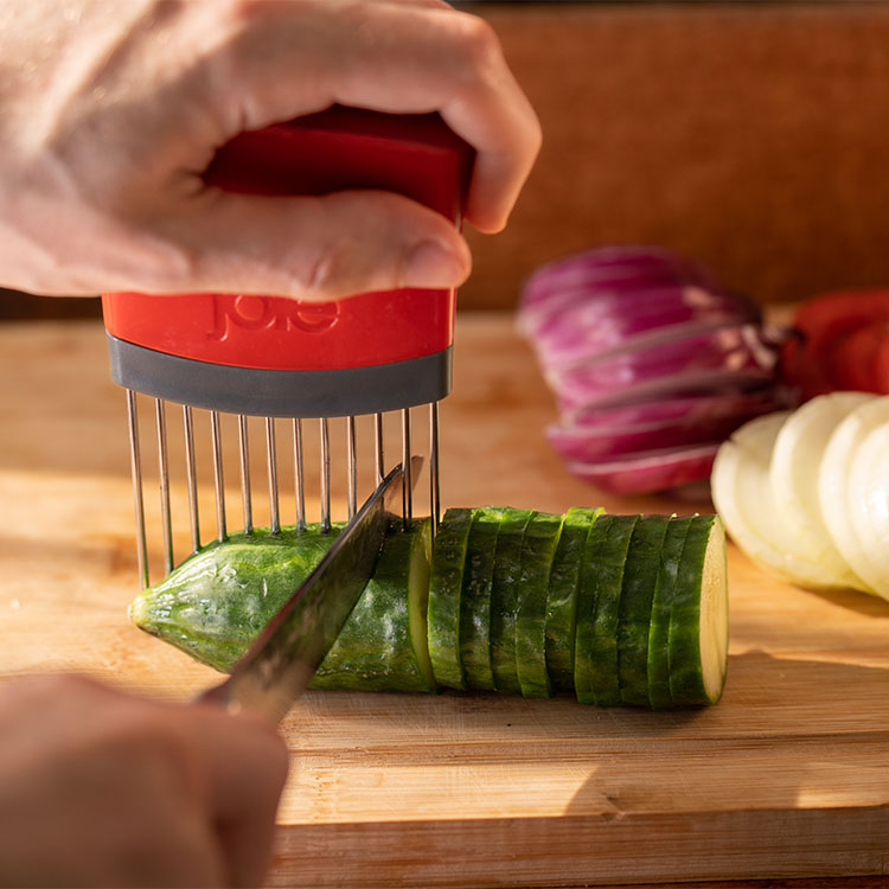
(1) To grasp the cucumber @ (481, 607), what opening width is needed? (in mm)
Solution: 43 mm
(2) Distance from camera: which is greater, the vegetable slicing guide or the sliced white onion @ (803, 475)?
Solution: the sliced white onion
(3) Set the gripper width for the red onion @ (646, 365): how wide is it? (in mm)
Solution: 72 mm
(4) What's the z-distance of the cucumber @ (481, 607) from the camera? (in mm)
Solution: 416 mm
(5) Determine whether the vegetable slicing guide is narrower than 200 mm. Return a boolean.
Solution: true
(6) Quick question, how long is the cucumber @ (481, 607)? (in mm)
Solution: 139 mm
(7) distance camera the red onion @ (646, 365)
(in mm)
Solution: 549 mm
